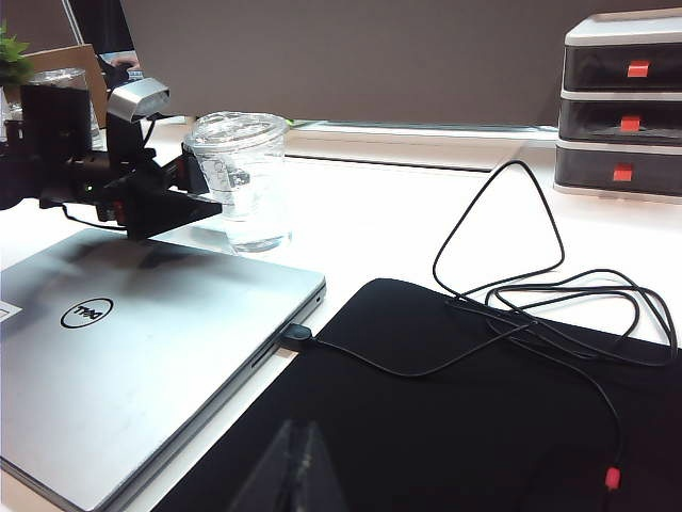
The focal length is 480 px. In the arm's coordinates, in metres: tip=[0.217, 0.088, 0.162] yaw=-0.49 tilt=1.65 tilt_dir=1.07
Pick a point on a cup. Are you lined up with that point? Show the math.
Cup: pixel (240, 181)
Spot straight below the gripper: below the picture
Offset right in the picture ≈ -0.101 m
Offset up in the picture ≈ 0.351 m
Picture right, in the arm's axes = (cos(yaw), sin(yaw)) = (cos(-0.49), sin(-0.49)) = (0.882, -0.471)
Picture up, in the arm's axes = (-sin(yaw), cos(yaw)) = (0.471, 0.882)
Move = offset right · picture right + offset up · picture up = -0.101 · (0.882, -0.471) + 0.351 · (0.471, 0.882) = (0.076, 0.357) m
New position = tip + move = (0.217, 0.088) + (0.076, 0.357) = (0.293, 0.445) m
Length of the move = √(0.076² + 0.357²) = 0.365 m
Lined up (within 0.02 m)? 0.365 ≥ 0.02, so no
